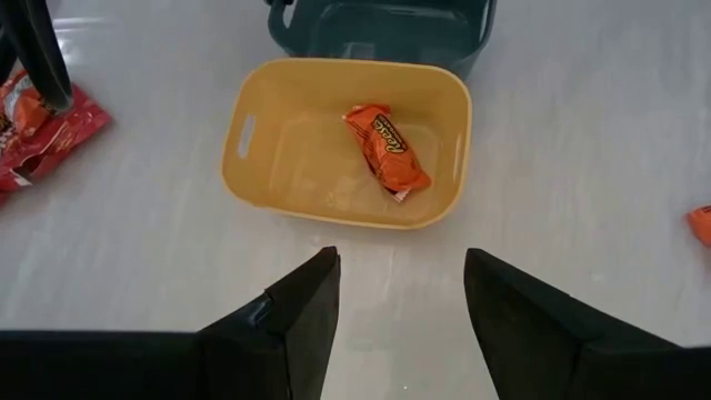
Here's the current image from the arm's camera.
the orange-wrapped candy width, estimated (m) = 0.03
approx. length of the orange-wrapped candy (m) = 0.07
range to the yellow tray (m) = 0.28
